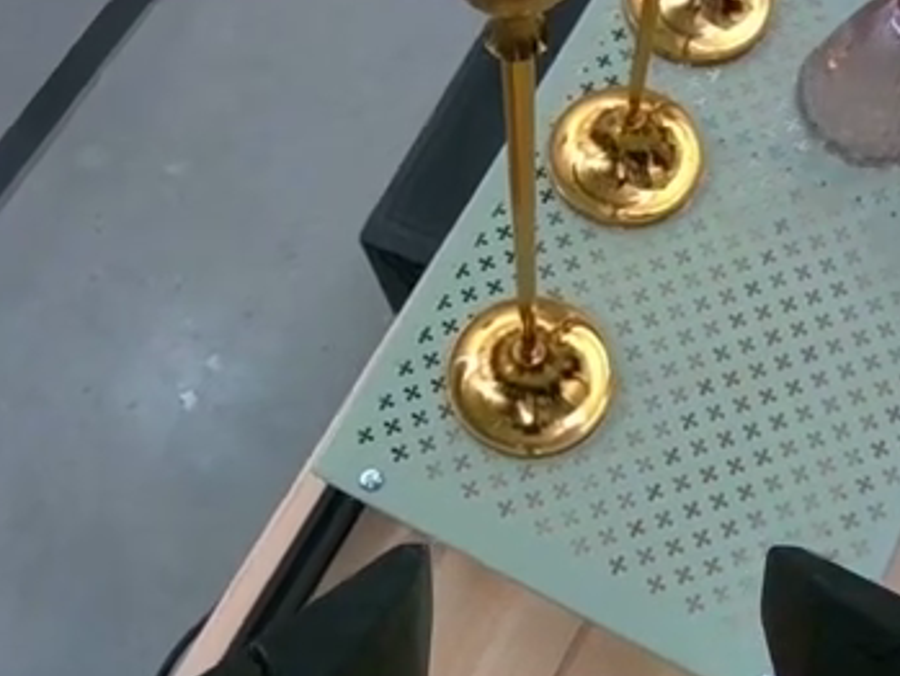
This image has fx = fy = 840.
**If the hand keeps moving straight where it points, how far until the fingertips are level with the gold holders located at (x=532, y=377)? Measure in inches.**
Still 8.6 inches.

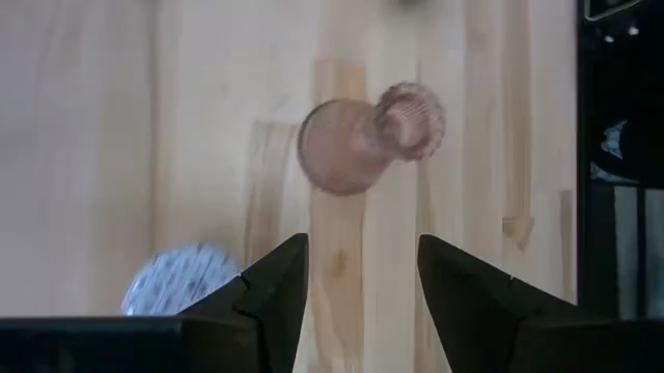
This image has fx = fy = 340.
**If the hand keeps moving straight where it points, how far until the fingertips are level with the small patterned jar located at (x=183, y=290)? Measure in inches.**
Still 1.8 inches.

